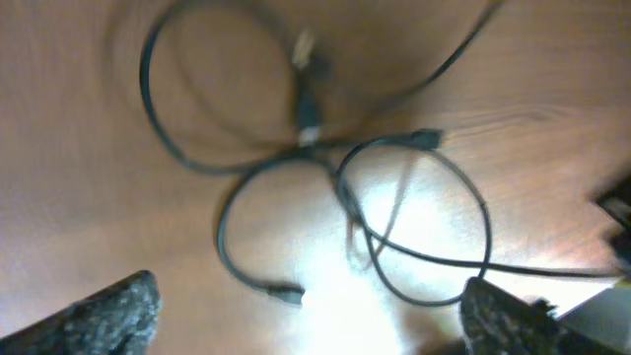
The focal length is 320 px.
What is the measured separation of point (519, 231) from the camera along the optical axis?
465 millimetres

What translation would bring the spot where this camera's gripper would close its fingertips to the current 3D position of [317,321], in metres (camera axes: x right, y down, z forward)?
(0.003, 0.121, 0.249)

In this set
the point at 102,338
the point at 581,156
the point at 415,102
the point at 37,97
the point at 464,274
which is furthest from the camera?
the point at 581,156

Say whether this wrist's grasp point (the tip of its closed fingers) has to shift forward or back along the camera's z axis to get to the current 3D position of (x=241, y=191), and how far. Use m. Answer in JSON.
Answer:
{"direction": "forward", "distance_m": 0.181}

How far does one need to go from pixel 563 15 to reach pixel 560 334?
19.45 inches

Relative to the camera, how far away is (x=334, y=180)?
1.029 feet

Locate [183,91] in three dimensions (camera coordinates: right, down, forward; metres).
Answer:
(-0.100, -0.066, 0.241)

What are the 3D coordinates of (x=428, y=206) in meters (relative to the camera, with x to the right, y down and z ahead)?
(0.131, 0.033, 0.376)

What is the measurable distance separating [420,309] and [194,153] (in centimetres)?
33.7

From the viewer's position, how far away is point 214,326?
29.4 centimetres

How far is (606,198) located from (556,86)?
0.937 feet

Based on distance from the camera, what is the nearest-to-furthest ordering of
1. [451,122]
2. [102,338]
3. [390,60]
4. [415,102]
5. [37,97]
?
[102,338]
[37,97]
[390,60]
[415,102]
[451,122]

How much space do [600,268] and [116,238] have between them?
0.800 m

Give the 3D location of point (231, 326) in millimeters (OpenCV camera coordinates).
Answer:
(-81, 140, 301)

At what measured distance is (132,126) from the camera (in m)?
0.232

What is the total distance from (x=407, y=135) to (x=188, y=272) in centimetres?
25.0

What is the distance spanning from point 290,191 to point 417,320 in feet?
0.855

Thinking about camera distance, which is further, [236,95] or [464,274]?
[464,274]

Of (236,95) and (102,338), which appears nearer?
(102,338)

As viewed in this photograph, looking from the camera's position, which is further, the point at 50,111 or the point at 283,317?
the point at 283,317

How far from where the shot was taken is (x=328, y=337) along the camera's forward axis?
356 millimetres

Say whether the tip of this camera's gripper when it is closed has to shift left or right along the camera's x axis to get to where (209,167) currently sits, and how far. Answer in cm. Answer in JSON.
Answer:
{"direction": "left", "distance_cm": 8.6}

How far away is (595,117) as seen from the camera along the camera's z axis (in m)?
0.487

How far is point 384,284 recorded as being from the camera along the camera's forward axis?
37.4 centimetres

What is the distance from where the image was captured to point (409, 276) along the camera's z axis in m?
0.389

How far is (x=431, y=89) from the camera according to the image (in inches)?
13.35

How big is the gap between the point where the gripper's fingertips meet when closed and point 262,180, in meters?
0.196
